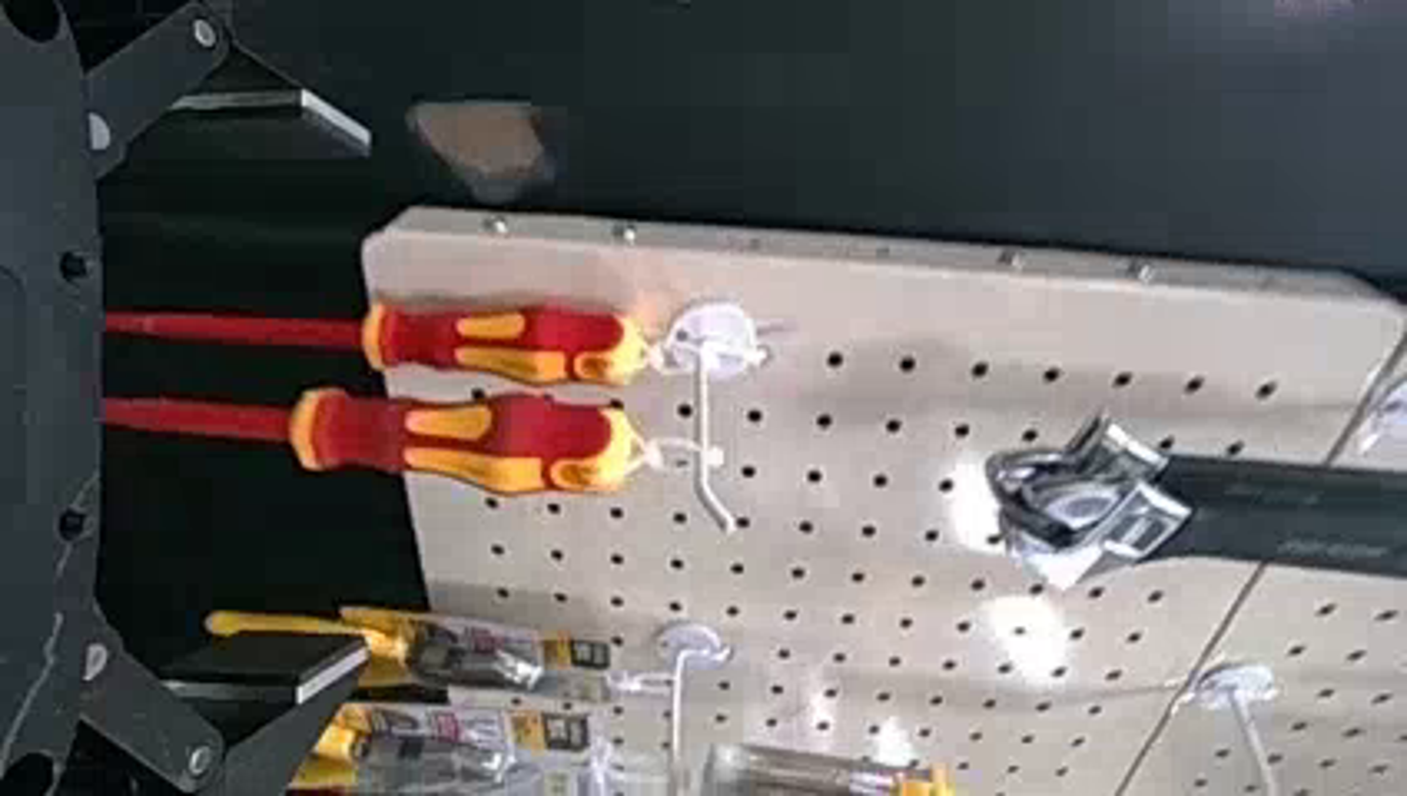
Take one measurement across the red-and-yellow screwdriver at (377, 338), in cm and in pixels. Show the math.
Physical size ~ 2.3 cm
Edges: (377, 366), (378, 303)
Size in the image = sqrt((378 - 377)**2 + (366 - 303)**2) = 63 px
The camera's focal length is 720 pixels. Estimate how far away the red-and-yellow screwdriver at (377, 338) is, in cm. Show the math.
Depth = focal length * physical size / size in the image = 720 * 2.3 / 63 = 26.3 cm
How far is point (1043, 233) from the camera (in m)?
0.302
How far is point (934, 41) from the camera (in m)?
0.269
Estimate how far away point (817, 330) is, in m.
0.281
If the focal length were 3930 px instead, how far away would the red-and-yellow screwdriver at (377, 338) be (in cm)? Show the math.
Depth = focal length * physical size / size in the image = 3930 * 2.3 / 63 = 143.5 cm
